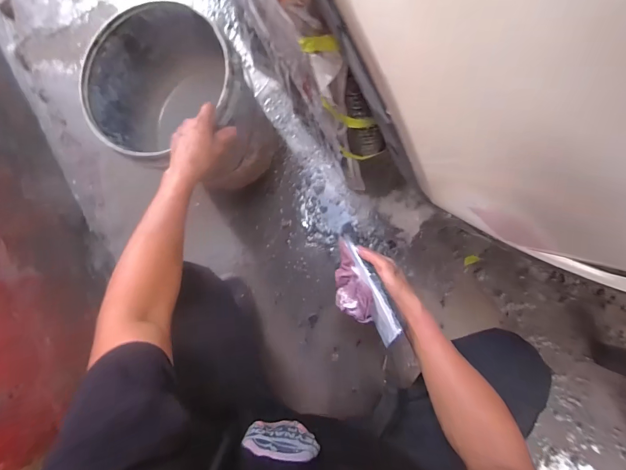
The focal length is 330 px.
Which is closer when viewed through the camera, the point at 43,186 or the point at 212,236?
the point at 212,236

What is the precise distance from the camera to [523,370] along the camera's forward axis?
0.532 meters

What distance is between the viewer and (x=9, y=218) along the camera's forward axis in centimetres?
106.6

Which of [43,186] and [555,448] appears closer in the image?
[555,448]

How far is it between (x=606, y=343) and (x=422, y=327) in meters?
0.561

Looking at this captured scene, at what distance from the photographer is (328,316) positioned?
88.7 cm

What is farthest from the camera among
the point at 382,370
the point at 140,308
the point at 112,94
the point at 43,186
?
the point at 43,186

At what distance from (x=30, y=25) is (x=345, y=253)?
1.313 m

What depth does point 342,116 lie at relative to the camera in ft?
1.681

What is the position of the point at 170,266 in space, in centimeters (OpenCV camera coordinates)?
(-19.8, 4.4, 46.2)

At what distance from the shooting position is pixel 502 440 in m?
0.411

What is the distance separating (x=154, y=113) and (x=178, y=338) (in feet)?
1.936

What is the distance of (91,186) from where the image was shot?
1006mm

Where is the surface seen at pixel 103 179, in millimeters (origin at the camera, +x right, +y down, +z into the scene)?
(-633, -167, 1003)

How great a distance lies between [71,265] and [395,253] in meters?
1.106

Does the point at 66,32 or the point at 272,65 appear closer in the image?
the point at 272,65

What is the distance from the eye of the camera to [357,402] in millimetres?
838

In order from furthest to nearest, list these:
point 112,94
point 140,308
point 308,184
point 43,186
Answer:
point 43,186, point 308,184, point 112,94, point 140,308

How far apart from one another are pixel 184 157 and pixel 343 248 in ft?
1.068

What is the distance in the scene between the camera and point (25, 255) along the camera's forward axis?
41.14 inches

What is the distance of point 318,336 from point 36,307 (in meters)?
0.812

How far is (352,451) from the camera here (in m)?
0.527

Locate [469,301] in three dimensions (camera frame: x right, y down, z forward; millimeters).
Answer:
(393, 166, 833)
